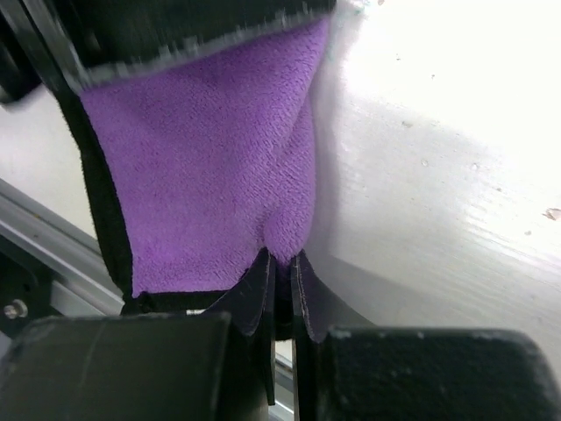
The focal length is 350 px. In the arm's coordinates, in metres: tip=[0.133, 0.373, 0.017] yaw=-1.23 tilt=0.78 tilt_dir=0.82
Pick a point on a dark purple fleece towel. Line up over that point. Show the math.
Dark purple fleece towel: at (207, 139)
Going straight down, the gripper lands at: (292, 251)
Error right in the picture ≈ -0.023 m
Error up in the picture ≈ 0.049 m
Picture right, in the arm's axes = (cos(yaw), sin(yaw)) = (cos(-1.23), sin(-1.23)) = (0.334, -0.942)
Picture up, in the arm's axes = (-sin(yaw), cos(yaw)) = (0.942, 0.334)
Move = error right · picture right + error up · picture up = -0.023 · (0.334, -0.942) + 0.049 · (0.942, 0.334) = (0.038, 0.038) m
Target = tip + move = (0.133, 0.373) + (0.038, 0.038) = (0.171, 0.411) m
Distance to move = √(0.038² + 0.038²) = 0.054 m
Lined up before moving (within 0.02 m)? 0.054 ≥ 0.02, so no
